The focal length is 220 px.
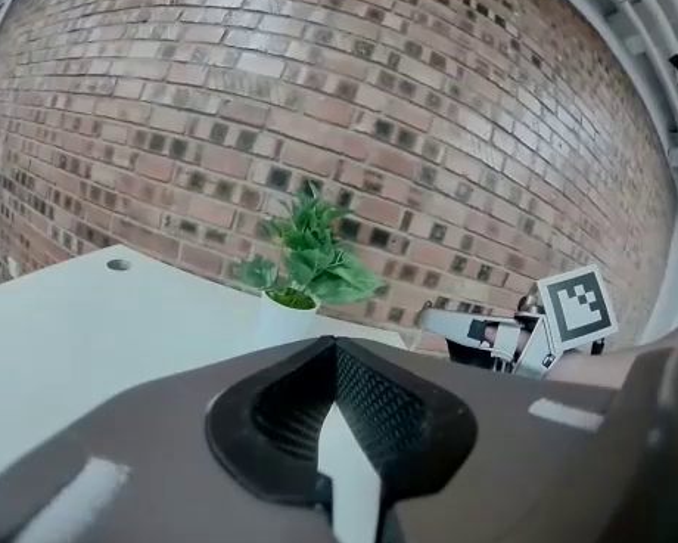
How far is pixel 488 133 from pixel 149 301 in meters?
0.873

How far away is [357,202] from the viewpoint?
48.3cm

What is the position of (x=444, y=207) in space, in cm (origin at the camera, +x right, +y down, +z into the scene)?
(26.3, -15.3, 50.7)

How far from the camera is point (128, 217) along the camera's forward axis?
1.409 ft

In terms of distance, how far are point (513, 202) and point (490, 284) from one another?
0.245 meters

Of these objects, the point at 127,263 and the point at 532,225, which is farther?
the point at 532,225

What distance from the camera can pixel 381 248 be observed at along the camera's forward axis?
524mm

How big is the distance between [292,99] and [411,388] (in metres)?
0.536

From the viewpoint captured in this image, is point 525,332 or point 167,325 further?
point 167,325

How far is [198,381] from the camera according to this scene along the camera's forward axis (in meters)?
0.069

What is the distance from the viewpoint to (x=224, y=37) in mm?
311

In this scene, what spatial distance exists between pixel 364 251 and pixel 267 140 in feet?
1.108

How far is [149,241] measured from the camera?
0.457 metres

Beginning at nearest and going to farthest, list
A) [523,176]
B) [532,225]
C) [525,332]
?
1. [525,332]
2. [523,176]
3. [532,225]

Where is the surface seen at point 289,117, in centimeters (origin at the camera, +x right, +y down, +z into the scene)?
(-10.7, -33.3, 40.3)

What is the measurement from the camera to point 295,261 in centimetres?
35.9

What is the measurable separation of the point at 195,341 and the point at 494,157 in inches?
31.08

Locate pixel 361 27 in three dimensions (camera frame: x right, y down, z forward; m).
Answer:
(0.062, -0.573, 0.337)

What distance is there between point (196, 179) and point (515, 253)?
888mm

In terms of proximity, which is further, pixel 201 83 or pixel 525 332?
pixel 201 83

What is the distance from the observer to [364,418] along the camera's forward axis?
0.090 metres

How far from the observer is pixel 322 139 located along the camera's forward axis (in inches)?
16.82

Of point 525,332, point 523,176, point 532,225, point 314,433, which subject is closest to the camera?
point 314,433
